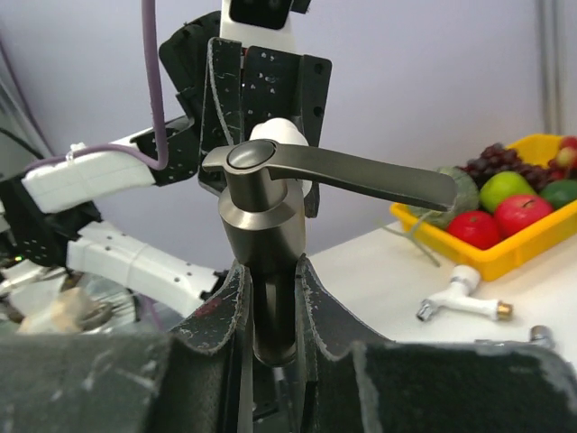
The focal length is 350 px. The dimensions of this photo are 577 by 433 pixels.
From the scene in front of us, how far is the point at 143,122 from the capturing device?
0.67 metres

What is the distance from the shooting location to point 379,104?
0.73 m

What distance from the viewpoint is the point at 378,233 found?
0.74m

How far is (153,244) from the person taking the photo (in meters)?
0.78

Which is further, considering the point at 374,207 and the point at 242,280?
the point at 374,207

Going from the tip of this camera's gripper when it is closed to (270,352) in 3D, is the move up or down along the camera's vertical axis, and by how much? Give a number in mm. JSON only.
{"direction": "down", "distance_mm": 29}

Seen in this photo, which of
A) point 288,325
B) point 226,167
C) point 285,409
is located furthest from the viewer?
point 285,409

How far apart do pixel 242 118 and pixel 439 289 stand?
0.45 metres

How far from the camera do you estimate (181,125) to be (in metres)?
0.35

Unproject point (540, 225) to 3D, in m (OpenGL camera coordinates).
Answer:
(0.357, -0.008, -0.494)

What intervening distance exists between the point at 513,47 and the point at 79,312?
1.11 metres

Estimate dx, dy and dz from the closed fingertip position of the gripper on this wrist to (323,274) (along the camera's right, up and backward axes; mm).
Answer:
(71, -87, -538)

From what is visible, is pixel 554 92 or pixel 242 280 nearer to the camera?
pixel 242 280

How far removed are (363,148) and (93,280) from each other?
2.514ft

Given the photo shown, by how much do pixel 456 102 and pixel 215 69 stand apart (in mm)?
677

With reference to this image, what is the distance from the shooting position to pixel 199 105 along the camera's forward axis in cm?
33.7

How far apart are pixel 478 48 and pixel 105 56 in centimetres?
72.0

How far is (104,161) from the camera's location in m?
0.39

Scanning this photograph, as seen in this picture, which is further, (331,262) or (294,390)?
(331,262)

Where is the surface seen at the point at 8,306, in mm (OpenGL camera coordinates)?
(-646, -200, -806)

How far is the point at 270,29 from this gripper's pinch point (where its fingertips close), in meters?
0.20

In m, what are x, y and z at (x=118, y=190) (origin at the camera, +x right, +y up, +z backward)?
(-0.197, 0.033, -0.408)

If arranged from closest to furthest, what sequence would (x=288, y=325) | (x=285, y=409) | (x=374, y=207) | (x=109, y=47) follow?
(x=288, y=325) < (x=285, y=409) < (x=109, y=47) < (x=374, y=207)

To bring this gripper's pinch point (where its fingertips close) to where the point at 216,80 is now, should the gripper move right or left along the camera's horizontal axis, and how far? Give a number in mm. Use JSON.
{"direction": "left", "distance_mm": 43}

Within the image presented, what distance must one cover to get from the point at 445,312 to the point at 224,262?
1.616 ft

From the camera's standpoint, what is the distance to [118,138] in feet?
2.21

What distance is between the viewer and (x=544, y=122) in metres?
0.80
